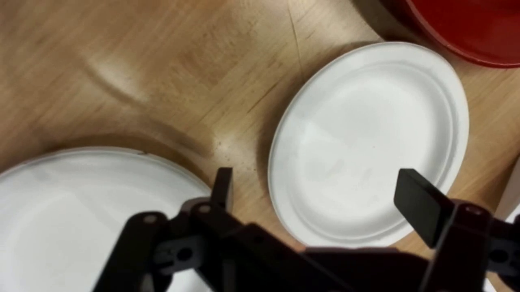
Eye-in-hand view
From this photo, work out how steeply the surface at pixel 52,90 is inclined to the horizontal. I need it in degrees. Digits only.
0
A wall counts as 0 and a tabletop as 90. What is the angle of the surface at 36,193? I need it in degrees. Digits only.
57
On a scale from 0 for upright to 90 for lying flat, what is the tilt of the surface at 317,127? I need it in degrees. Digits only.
87
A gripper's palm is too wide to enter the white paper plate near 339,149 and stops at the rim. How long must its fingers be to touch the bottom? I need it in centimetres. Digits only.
1.4
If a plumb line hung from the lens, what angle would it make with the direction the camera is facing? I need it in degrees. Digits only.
25
